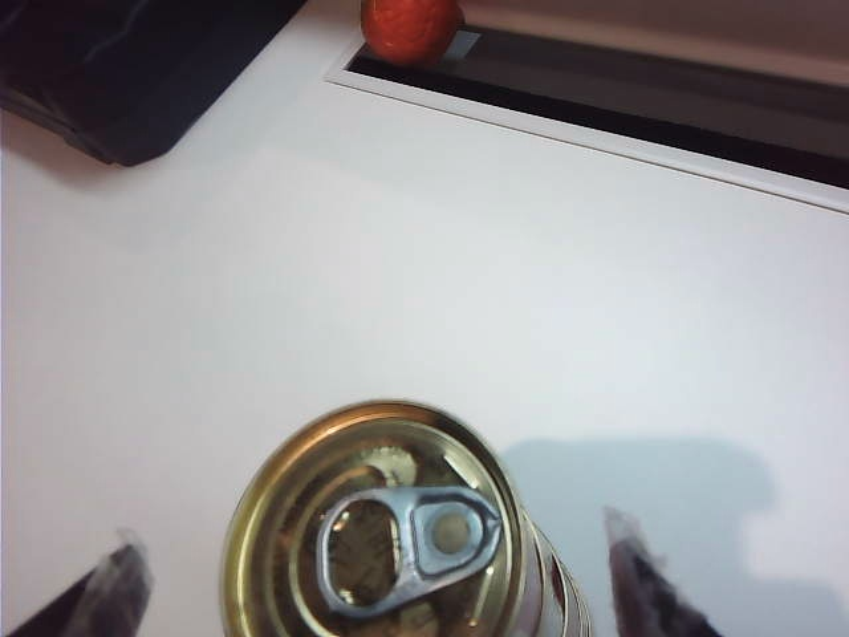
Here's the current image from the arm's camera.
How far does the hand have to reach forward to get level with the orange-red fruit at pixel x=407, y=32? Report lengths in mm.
403

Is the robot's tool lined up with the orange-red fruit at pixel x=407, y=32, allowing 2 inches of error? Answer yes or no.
yes

